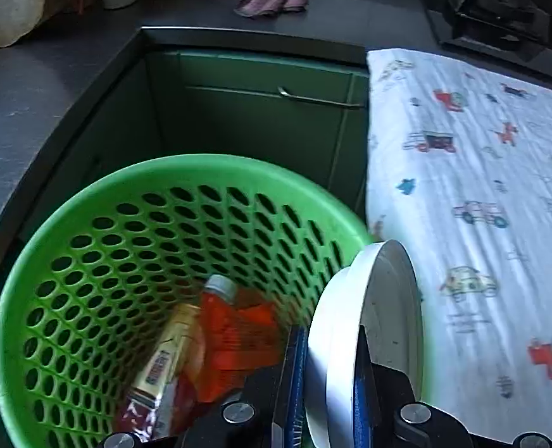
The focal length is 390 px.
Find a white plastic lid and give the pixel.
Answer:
[370,336]

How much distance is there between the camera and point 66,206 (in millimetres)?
262

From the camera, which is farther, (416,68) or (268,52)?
(268,52)

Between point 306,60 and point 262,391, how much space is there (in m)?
0.521

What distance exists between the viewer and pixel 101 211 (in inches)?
11.09

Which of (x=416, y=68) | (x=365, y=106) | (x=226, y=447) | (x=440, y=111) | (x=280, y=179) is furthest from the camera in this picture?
(x=365, y=106)

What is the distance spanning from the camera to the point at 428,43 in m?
0.510

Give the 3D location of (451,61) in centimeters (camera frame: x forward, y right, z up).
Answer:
(44.0, 22.2, 21.5)

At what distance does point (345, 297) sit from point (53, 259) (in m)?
0.236

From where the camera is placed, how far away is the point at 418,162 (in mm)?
325

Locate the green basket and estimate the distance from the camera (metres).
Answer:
(28, 311), 0.231 metres

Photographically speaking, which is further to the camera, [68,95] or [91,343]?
[68,95]

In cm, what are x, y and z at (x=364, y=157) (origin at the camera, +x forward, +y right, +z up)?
(64.1, 14.7, 11.4)

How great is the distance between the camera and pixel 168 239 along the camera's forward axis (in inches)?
13.35

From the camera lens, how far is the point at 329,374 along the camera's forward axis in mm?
95

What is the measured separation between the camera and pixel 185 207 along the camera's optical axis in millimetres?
325

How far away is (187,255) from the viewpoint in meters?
0.361

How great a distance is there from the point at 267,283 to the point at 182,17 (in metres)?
0.417

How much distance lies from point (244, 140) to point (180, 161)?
0.373 meters
